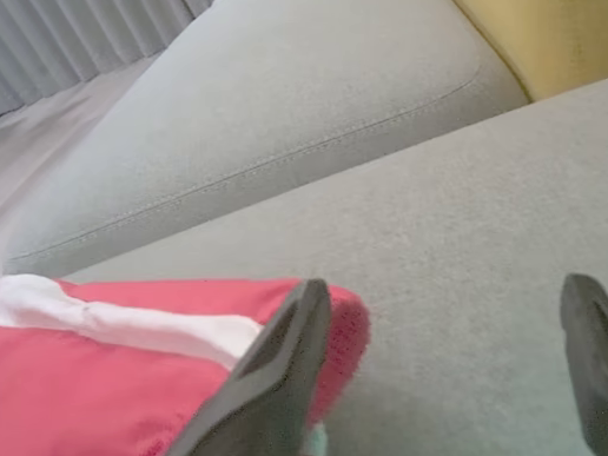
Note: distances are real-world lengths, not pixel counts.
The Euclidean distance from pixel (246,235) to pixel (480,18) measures 51.7 cm.
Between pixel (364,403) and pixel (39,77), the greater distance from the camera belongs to pixel (39,77).
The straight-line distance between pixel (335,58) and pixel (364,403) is 51.0 cm.
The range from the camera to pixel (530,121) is 31.5 cm.
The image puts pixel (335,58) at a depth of 63.6 cm.
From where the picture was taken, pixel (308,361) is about 9.2 cm away.
